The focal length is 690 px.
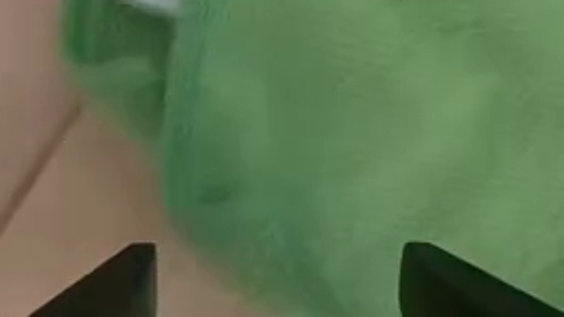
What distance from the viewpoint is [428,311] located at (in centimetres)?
9.8

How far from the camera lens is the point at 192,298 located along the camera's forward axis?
134mm

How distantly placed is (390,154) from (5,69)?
2.86 inches

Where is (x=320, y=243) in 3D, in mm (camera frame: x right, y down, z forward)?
(7, 16, 135)

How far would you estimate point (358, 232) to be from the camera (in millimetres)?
136

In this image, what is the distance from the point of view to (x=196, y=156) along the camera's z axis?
4.94 inches

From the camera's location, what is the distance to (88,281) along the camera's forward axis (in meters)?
0.087

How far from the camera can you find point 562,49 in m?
0.138

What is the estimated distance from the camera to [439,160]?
0.137 metres

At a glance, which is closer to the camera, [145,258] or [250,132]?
[145,258]

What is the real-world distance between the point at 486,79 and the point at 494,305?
2.44 inches

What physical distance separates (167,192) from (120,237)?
0.013 m

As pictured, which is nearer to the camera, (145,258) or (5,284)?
(145,258)

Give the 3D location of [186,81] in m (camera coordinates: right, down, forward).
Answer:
(-0.017, -0.014, 0.122)

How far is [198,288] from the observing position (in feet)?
0.439

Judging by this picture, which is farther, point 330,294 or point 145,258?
point 330,294

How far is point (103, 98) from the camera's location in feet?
0.400

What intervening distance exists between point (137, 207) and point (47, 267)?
2.0 centimetres

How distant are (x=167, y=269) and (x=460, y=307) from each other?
0.062 meters

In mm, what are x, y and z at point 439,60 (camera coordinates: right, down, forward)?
(29, -18, 133)

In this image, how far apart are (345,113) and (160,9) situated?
39 mm
